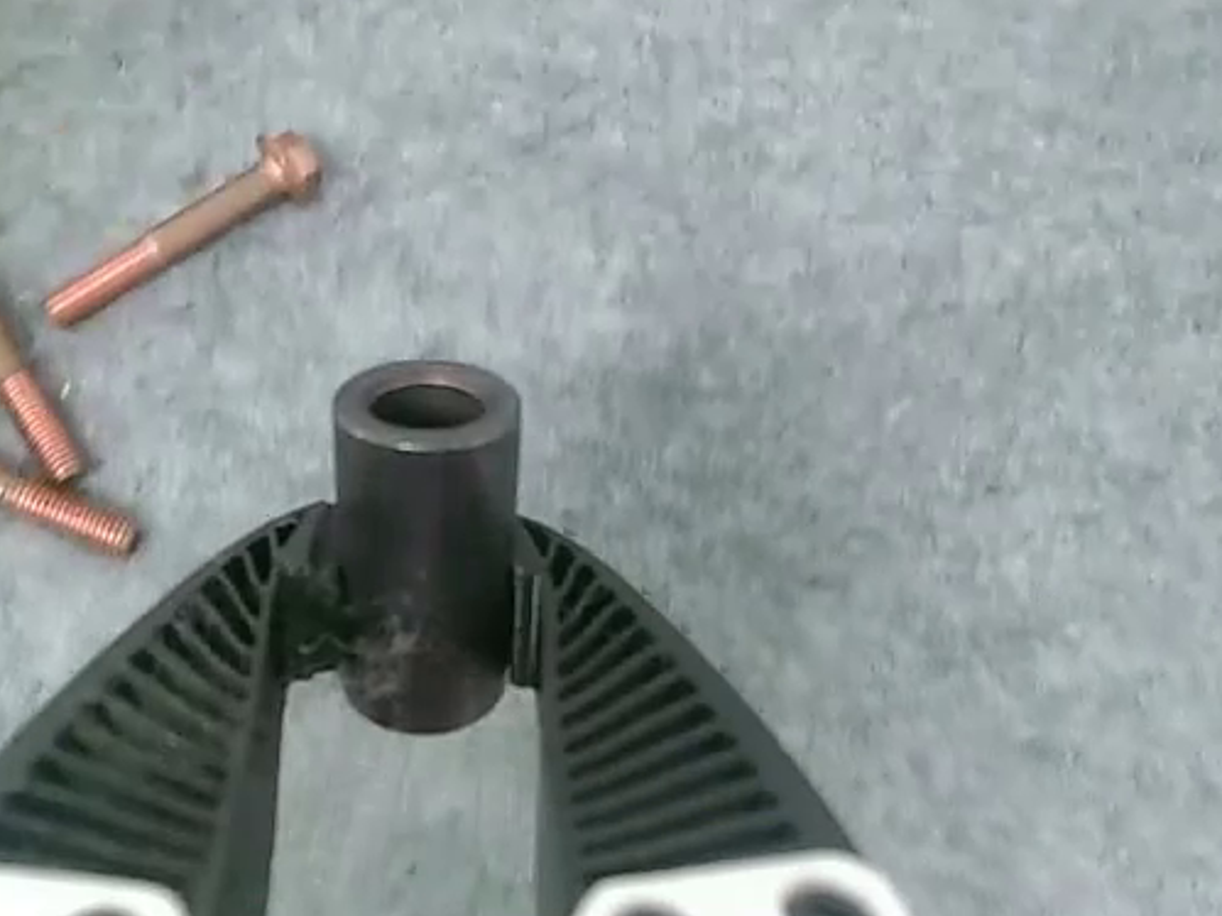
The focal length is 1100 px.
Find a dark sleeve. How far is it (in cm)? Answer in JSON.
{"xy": [422, 471], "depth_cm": 11.3}
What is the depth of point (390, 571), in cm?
11.8
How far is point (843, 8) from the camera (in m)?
0.341
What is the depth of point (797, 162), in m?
0.316
